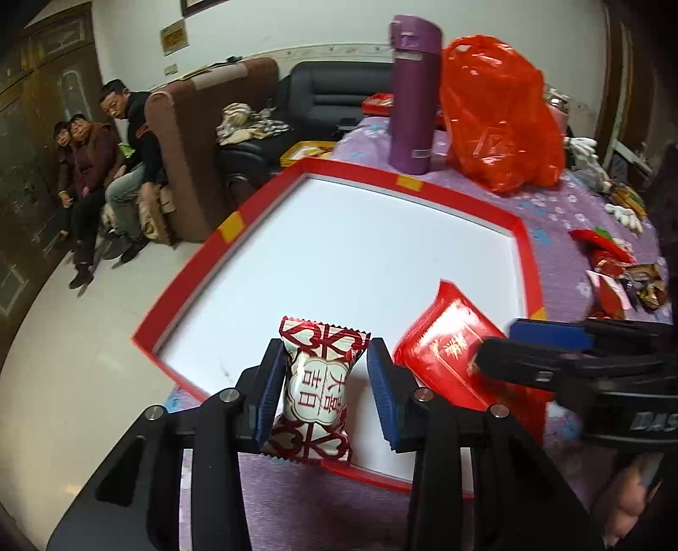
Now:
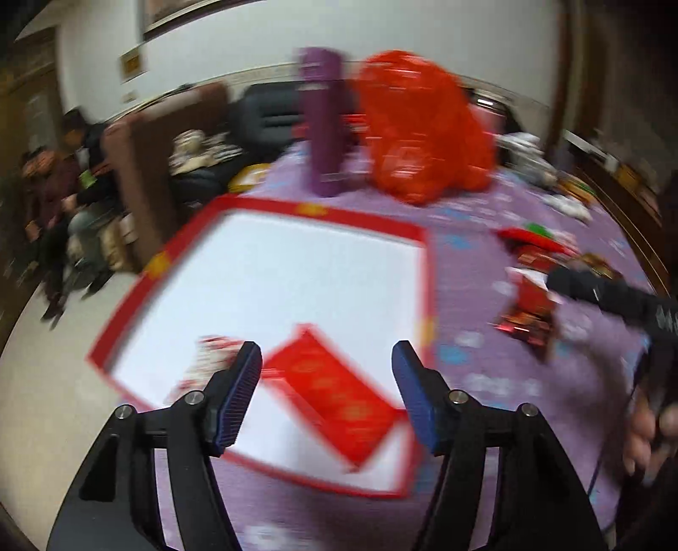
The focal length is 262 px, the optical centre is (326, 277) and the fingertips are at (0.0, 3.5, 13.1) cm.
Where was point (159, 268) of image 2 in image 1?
[234, 232]
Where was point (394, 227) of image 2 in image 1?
[492, 213]
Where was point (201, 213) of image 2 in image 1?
[278, 174]
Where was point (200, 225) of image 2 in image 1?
[279, 189]
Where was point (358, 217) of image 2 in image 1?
[457, 198]
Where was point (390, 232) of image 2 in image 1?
[486, 218]
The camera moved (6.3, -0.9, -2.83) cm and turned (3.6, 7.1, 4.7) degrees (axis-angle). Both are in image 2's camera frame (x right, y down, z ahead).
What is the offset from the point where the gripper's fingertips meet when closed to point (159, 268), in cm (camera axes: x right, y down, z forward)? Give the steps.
In image 1: (234, 232)
Lens distortion: too large to triangulate
Depth ≈ 23.0 cm
Right of the camera ≈ -17.1 cm
Down from the camera ≈ -0.9 cm
Offset = (right, down, depth) - fingertips = (-17.1, -0.9, 23.0) - (0.0, 3.5, 13.1) = (-17.1, -4.4, 9.9) cm
Would the fingertips close on that exact spot? no
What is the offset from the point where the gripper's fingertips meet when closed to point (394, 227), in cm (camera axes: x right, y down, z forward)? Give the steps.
In image 1: (492, 213)
Lens distortion: too large to triangulate
Depth ≈ 28.3 cm
Right of the camera ≈ 7.6 cm
Down from the camera ≈ -5.6 cm
Offset = (right, down, depth) - fingertips = (7.6, -5.6, 28.3) - (0.0, 3.5, 13.1) = (7.6, -9.1, 15.2) cm
Would the fingertips close on that exact spot? no
